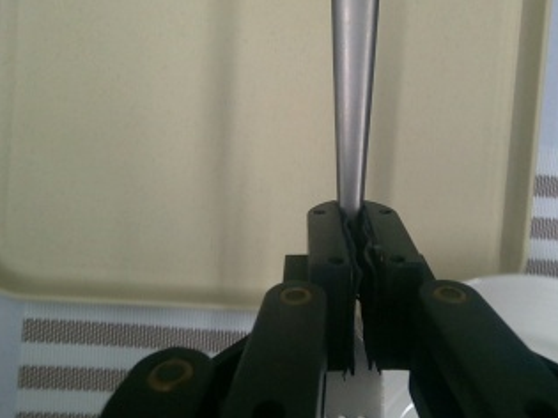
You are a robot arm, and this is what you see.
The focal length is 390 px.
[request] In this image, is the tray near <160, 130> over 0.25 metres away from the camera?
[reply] No
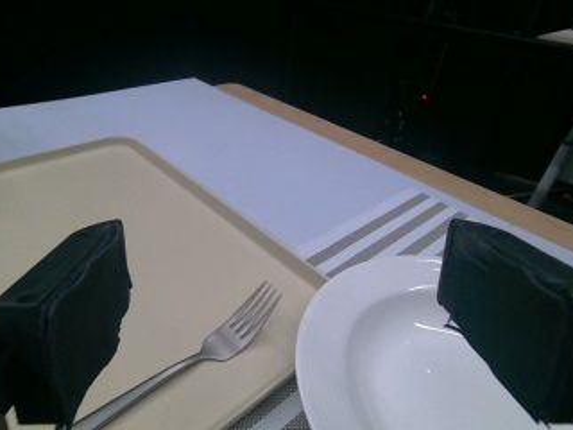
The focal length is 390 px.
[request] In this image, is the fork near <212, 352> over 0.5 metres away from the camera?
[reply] No
